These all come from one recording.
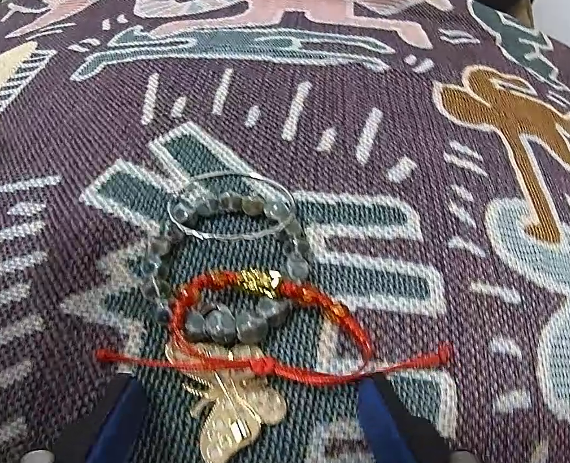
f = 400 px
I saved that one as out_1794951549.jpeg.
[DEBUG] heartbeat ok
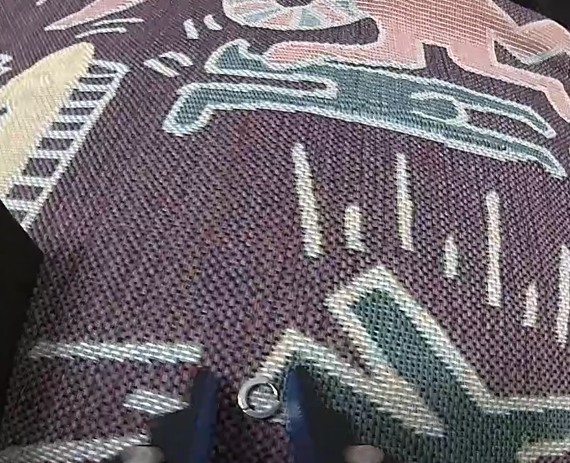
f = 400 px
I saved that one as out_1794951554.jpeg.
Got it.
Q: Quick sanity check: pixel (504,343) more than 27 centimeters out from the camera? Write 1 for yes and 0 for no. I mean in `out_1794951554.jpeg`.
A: 0
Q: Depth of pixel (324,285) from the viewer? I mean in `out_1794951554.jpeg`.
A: The distance from the camera to pixel (324,285) comes out to 14.5 centimeters.
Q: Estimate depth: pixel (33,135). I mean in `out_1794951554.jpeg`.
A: Pixel (33,135) is at a depth of 18.6 centimeters.
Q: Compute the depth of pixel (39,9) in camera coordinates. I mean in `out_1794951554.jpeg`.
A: The distance between the lens and pixel (39,9) is 28.0 centimeters.
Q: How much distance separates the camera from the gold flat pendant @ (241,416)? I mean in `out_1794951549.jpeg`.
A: The image puts the gold flat pendant @ (241,416) at a depth of 10.9 centimeters.
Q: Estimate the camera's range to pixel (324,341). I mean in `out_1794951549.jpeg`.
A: Along the camera's viewing axis, pixel (324,341) is 13.0 centimeters out.
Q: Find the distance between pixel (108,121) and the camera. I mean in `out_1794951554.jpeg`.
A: The camera is separated from pixel (108,121) by 19.1 centimeters.
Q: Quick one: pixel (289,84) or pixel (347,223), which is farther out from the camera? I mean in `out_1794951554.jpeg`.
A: Checking pixel (347,223) against pixel (289,84), the farther from the camera turns out to be pixel (289,84).
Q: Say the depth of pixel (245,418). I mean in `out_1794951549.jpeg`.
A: Pixel (245,418) lies at roughly 10.9 centimeters from the camera.
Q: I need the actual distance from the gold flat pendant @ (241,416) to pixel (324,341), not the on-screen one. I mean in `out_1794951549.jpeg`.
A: distance from the gold flat pendant @ (241,416) to pixel (324,341) is roughly 3.8 centimeters
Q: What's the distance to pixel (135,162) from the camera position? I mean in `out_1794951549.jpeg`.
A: The distance between the lens and pixel (135,162) is 18.3 centimeters.
